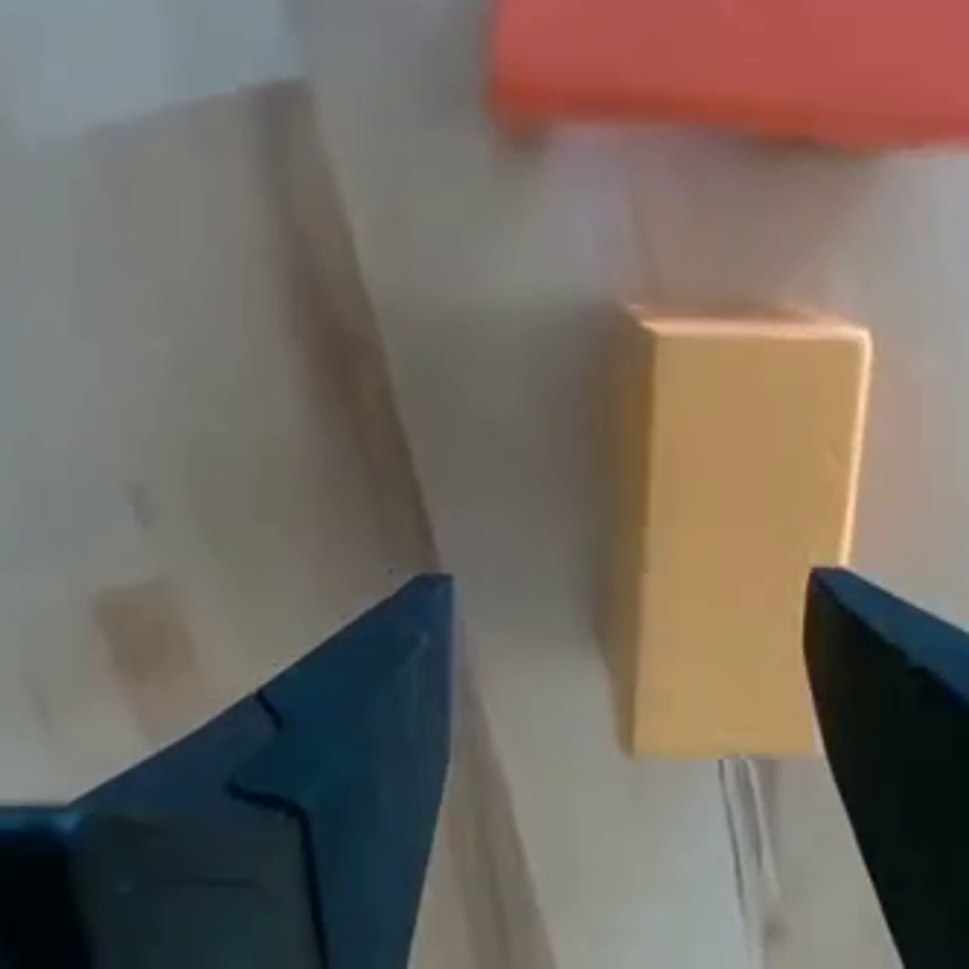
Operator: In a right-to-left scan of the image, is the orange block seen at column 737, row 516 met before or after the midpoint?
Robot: before
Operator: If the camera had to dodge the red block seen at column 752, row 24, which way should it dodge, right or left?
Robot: left
